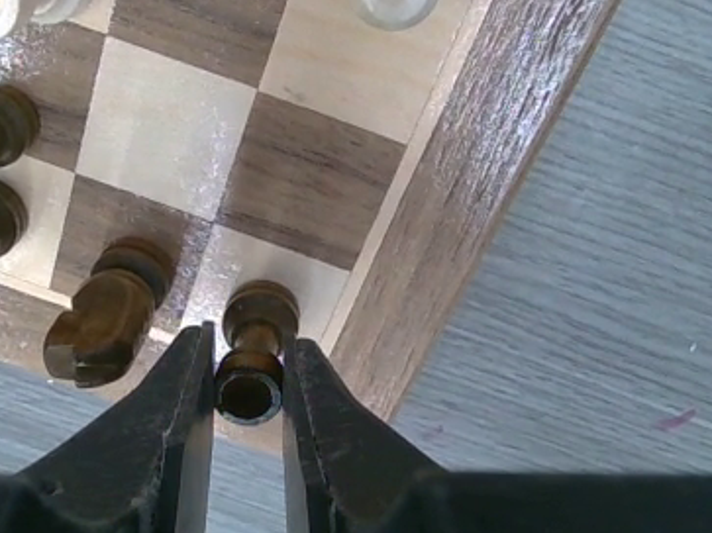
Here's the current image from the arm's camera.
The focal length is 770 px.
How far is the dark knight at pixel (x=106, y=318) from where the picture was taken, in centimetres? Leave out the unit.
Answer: 13.6
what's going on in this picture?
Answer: a black gripper is closed around a dark chess piece at the corner of a wooden chessboard, with a few other pieces nearby on a grey wood-grain surface.
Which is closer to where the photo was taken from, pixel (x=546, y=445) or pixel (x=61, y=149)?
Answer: pixel (x=61, y=149)
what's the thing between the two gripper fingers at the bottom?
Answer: it's a dark brown chess piece that looks like a rook.
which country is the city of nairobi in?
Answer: nairobi is in kenya.
